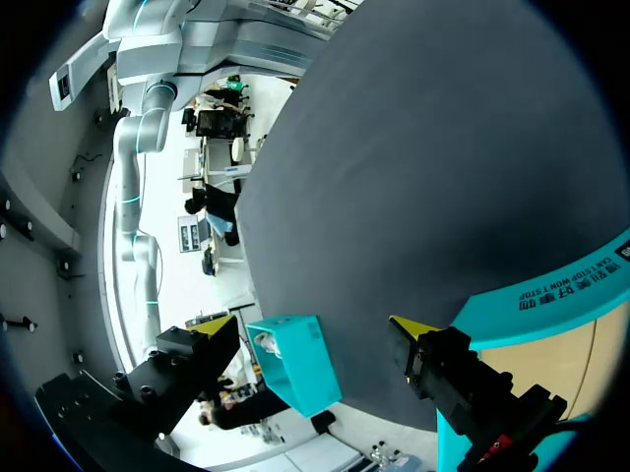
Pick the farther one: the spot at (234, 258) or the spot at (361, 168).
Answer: spot at (234, 258)
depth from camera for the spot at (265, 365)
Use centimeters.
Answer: 75.9
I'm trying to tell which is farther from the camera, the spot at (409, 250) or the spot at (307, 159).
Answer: spot at (307, 159)
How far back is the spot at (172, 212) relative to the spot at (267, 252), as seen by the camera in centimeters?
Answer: 206.4
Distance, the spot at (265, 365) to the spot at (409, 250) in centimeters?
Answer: 77.0
